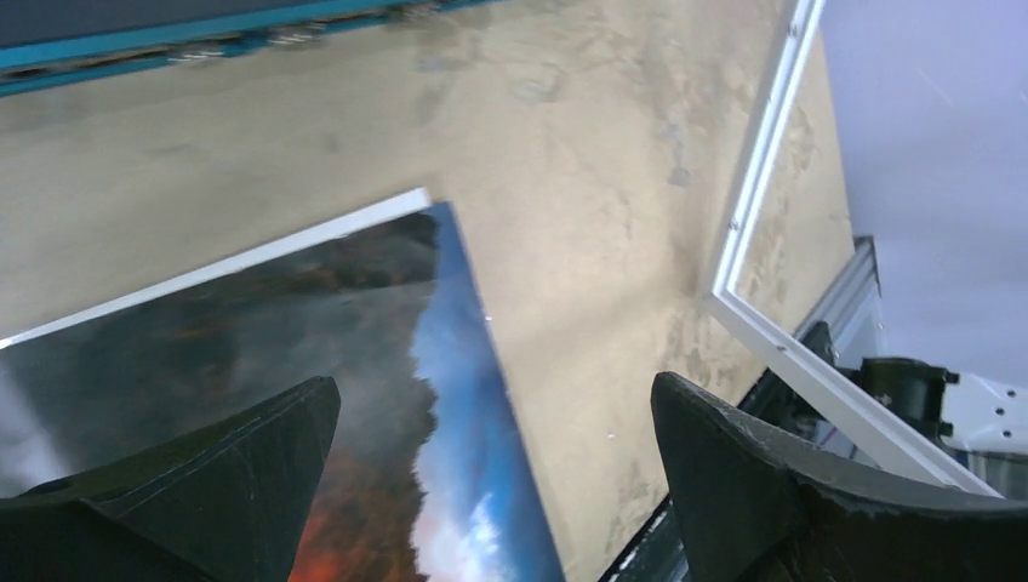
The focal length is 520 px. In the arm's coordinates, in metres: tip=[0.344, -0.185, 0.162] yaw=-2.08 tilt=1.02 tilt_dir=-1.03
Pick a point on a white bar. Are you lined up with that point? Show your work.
White bar: at (412, 200)
Where the gripper would land if lowered straight down: (323, 345)
Offset right in the picture ≈ 0.049 m
Offset up in the picture ≈ 0.078 m
Picture right, in the arm's axes = (cos(yaw), sin(yaw)) = (cos(-2.08), sin(-2.08)) = (-0.487, -0.873)
Picture up, in the arm's axes = (-sin(yaw), cos(yaw)) = (0.873, -0.487)
Move = offset right * picture right + offset up * picture up = 0.049 * (-0.487, -0.873) + 0.078 * (0.873, -0.487) = (0.044, -0.081) m
New position = tip + move = (0.344, -0.185) + (0.044, -0.081) = (0.388, -0.266) m
Length of the move = sqrt(0.044^2 + (-0.081)^2) = 0.092 m
Lined up (within 0.02 m)? 0.092 >= 0.02, so no
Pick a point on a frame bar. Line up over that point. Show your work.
Frame bar: at (879, 433)
Where the gripper would land if lowered straight down: (323, 345)
Offset right in the picture ≈ 0.284 m
Offset up in the picture ≈ -0.060 m
Picture right, in the arm's axes = (cos(yaw), sin(yaw)) = (cos(-2.08), sin(-2.08)) = (-0.487, -0.873)
Picture up, in the arm's axes = (-sin(yaw), cos(yaw)) = (0.873, -0.487)
Move = offset right * picture right + offset up * picture up = 0.284 * (-0.487, -0.873) + (-0.060) * (0.873, -0.487) = (-0.191, -0.219) m
New position = tip + move = (0.344, -0.185) + (-0.191, -0.219) = (0.153, -0.404) m
Length of the move = sqrt((-0.191)^2 + (-0.219)^2) = 0.291 m
Lined up already (within 0.02 m)? 0.291 >= 0.02, so no
